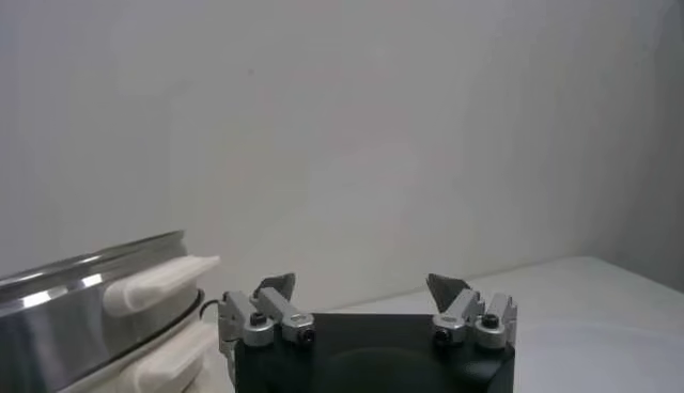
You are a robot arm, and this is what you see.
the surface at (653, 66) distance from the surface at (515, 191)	29 cm.
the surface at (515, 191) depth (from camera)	59 cm.
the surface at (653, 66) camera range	56 cm.
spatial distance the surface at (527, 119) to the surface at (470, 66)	13 cm.
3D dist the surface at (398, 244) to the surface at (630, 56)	48 cm.
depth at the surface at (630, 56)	56 cm.
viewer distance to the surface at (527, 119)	58 cm.
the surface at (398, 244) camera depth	61 cm.
